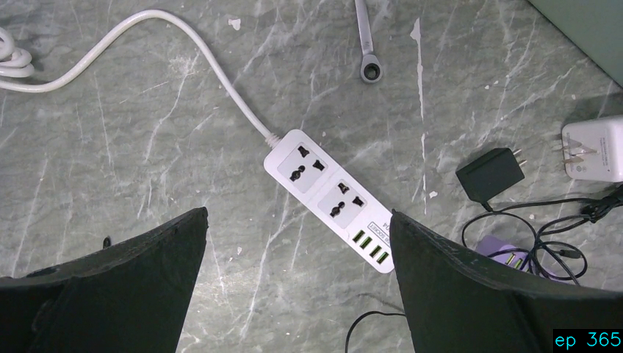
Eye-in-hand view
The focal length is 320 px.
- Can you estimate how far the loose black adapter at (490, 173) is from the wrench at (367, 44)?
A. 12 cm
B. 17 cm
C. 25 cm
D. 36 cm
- B.
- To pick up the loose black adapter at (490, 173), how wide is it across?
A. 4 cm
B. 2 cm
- A.
